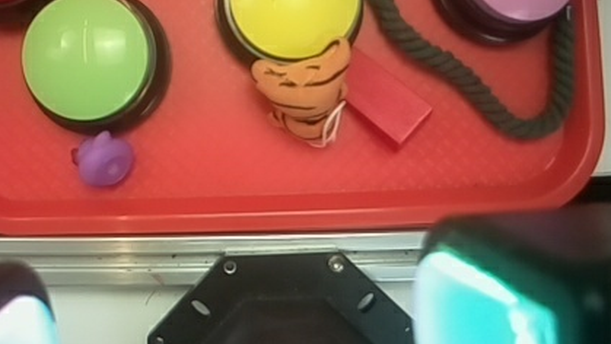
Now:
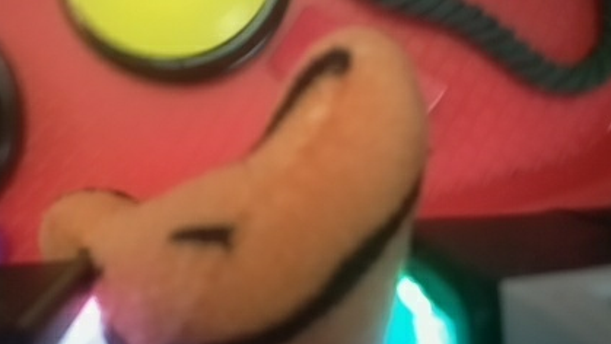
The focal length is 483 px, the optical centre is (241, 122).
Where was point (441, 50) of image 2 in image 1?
[442, 93]
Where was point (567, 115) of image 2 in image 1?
[519, 153]
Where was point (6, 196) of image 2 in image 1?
[143, 126]
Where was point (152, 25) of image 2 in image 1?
[273, 37]
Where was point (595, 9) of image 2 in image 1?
[550, 88]
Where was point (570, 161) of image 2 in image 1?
[516, 184]
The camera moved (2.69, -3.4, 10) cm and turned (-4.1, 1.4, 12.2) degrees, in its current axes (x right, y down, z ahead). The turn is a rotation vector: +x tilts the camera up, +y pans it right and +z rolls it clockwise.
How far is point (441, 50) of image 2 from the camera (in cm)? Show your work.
In image 1: (442, 93)
Lens distortion: small
With the camera's turn undone = (442, 93) rotated by (4.1, -1.4, -12.2) degrees = (416, 18)
Parallax in y = 18 − 50 = -32 px
Pixels from centre = 18 − 122 = -104 px
Depth = (focal length × move down − pixels from centre × move ahead) ÷ parallax = (483 × (-3.4) − (-104) × 10) ÷ (-32) = (-1642.2 − (-1040)) ÷ (-32) = -602.2 ÷ (-32) = 18.8 cm
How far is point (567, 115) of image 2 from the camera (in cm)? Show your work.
In image 1: (519, 153)
Lens distortion: too large to triangulate
Depth by eye ≈ 19.0 cm
